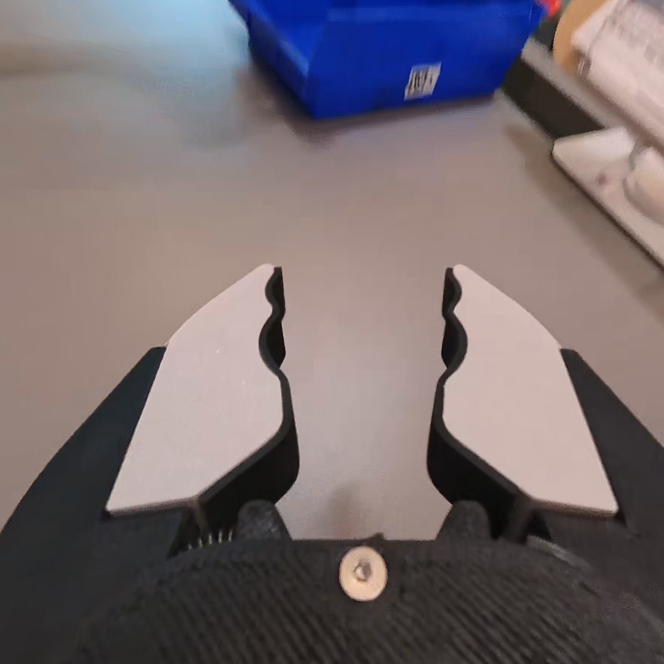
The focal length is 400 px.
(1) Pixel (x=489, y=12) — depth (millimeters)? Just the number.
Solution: 361
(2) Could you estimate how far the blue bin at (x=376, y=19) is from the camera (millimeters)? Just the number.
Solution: 320
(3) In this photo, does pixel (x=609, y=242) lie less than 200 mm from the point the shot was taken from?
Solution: no
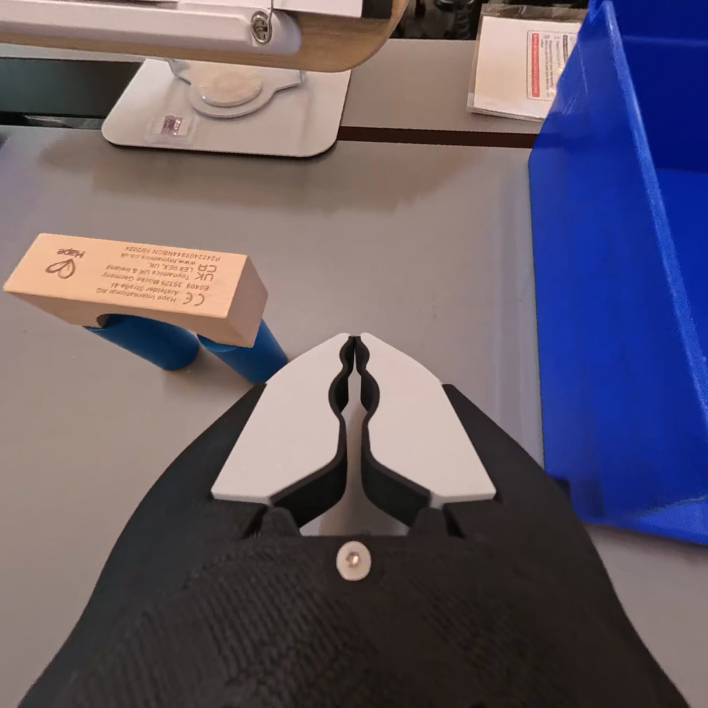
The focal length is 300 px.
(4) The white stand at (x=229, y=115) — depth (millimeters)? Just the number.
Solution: 281
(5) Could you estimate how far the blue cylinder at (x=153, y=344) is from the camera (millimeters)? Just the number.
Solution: 166
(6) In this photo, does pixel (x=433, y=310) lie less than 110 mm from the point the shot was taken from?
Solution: no
